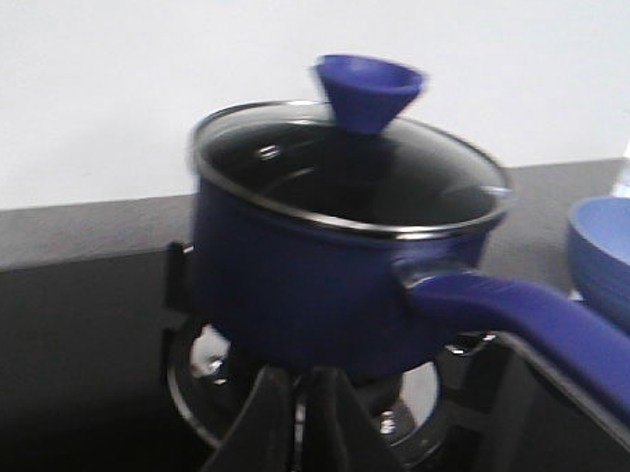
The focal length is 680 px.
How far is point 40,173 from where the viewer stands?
55.4cm

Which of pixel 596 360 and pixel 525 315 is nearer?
pixel 596 360

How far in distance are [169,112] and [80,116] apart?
73 mm

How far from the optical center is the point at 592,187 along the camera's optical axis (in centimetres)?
76.7

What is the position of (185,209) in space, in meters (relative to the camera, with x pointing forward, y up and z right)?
(0.598, 0.024, -0.114)

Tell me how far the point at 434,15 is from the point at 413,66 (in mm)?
51

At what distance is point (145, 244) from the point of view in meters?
0.538

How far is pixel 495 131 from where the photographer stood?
0.773 metres

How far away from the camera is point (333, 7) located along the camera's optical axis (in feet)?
1.982

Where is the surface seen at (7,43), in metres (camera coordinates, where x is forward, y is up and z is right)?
(0.494, 0.140, -0.224)

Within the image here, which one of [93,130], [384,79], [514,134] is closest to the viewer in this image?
[384,79]

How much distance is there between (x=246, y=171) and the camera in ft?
1.023

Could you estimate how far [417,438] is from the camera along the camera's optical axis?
36.3 centimetres

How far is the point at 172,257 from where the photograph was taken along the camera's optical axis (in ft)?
1.385

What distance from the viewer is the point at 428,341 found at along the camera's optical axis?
12.69 inches

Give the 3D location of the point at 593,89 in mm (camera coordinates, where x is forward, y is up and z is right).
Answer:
(814, 174, 329)

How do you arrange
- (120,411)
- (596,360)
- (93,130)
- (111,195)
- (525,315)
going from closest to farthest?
1. (596,360)
2. (525,315)
3. (120,411)
4. (93,130)
5. (111,195)

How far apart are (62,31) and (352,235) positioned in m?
0.341

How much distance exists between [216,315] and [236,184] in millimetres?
69

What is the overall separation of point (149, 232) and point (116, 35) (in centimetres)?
15.7

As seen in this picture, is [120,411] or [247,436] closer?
[247,436]

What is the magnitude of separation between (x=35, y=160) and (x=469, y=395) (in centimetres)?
37.8

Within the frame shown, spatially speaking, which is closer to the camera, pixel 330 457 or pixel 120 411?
pixel 330 457
